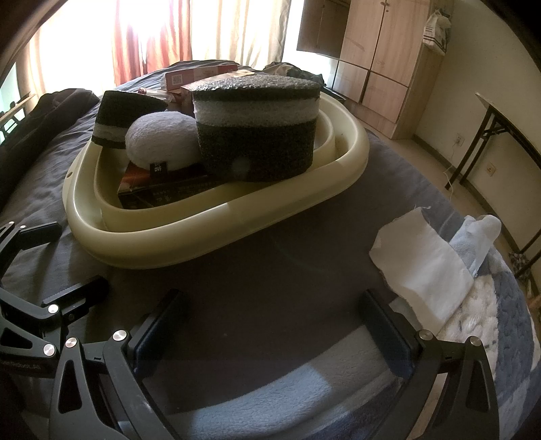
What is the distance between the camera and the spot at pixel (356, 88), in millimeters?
Looks like 1253 mm.

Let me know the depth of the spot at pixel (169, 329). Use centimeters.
About 9.0 cm from the camera.

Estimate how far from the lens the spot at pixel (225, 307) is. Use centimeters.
Somewhere near 12.2 cm.

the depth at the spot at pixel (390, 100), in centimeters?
Looks like 109.0 cm.

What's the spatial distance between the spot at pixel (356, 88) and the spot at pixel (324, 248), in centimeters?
Around 170.0 cm.

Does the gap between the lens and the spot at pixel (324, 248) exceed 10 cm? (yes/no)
Yes

